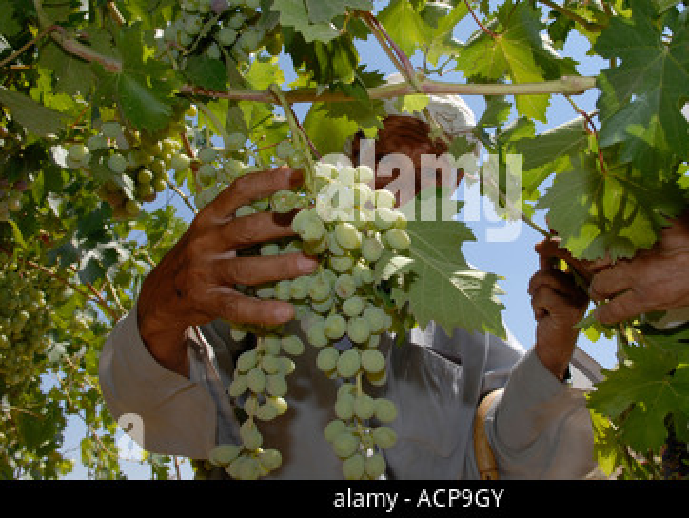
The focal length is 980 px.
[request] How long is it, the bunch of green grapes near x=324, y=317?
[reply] 207 millimetres
